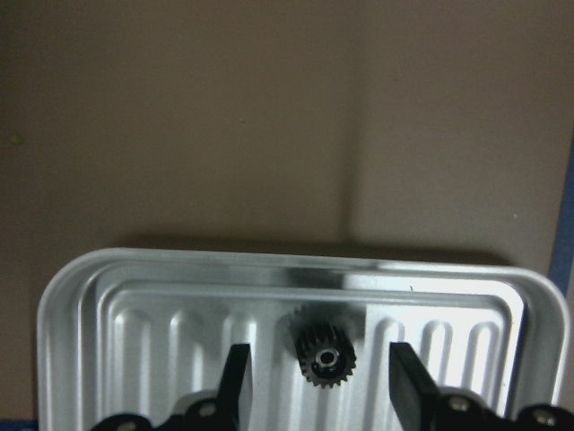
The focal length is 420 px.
What's the actual width across the gear, in millimeters? Roughly is fine. Just the number.

21

Tell me how far into the scene the ribbed silver tray sits, measured from the camera. In millimeters, please. Roughly is fine. Just the number.

159

Need depth of the gear from the camera. In millimeters, please. Roughly is fine. Just the number.

160

